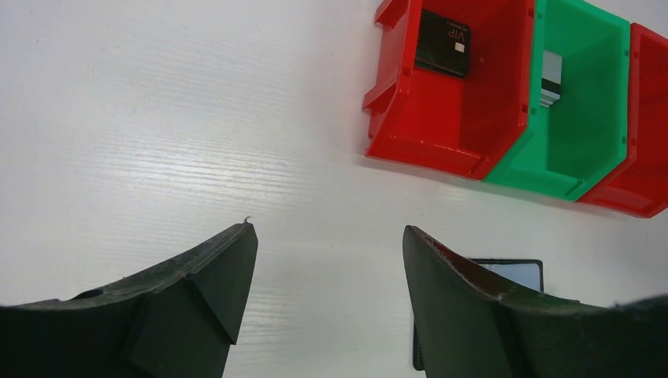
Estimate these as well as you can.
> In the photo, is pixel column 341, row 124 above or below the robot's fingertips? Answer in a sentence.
In the photo, pixel column 341, row 124 is above the robot's fingertips.
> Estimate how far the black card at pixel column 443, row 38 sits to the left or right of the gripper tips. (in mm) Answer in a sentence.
The arm's lateral step to align the jaws with the black card at pixel column 443, row 38 is 109mm to the right.
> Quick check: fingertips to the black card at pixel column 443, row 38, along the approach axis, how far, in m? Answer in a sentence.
The along-axis distance from the fingertips to the black card at pixel column 443, row 38 works out to 0.259m.
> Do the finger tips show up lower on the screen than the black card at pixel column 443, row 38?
Yes.
